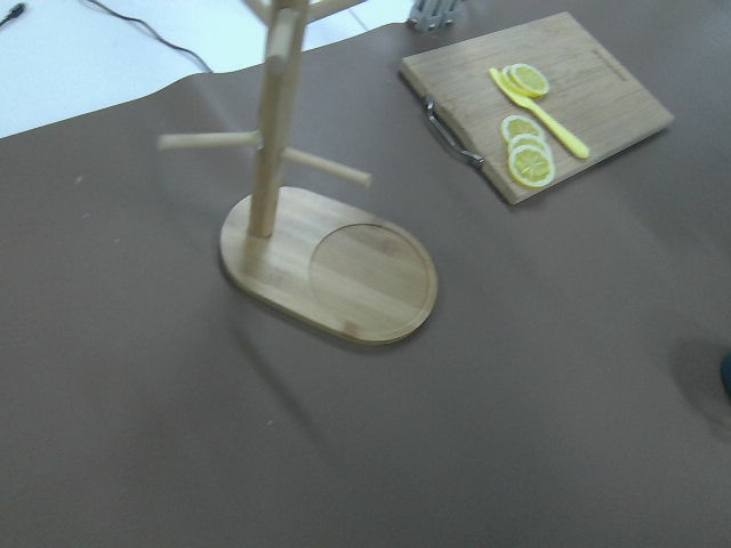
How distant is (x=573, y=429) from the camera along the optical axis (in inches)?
19.59

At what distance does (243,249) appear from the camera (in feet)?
1.646

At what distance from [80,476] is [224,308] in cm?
17.0

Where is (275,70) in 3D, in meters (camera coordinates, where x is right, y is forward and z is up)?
(-0.058, 0.341, 0.133)

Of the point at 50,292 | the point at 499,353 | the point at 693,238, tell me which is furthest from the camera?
the point at 693,238

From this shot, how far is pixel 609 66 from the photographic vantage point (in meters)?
0.773

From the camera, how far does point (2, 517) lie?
1.207 ft

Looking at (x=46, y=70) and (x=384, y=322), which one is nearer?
(x=384, y=322)

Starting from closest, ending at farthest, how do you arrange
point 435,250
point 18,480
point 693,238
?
point 18,480 → point 435,250 → point 693,238

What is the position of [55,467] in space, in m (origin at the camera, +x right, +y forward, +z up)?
(-0.229, 0.390, -0.141)

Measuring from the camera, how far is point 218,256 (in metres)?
0.503

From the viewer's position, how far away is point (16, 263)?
18.02 inches

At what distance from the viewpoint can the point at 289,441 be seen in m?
0.436

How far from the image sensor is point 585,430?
0.499 m

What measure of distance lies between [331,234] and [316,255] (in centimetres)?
2.9

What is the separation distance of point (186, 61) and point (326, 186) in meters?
0.355

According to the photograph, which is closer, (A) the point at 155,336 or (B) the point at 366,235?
(A) the point at 155,336

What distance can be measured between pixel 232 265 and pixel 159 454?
0.173 m

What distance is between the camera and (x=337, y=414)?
455mm

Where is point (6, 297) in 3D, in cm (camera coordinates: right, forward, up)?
(-30.0, 44.2, -1.7)

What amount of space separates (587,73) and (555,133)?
0.158m

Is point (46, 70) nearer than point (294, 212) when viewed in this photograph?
No

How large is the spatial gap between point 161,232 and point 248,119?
173 mm
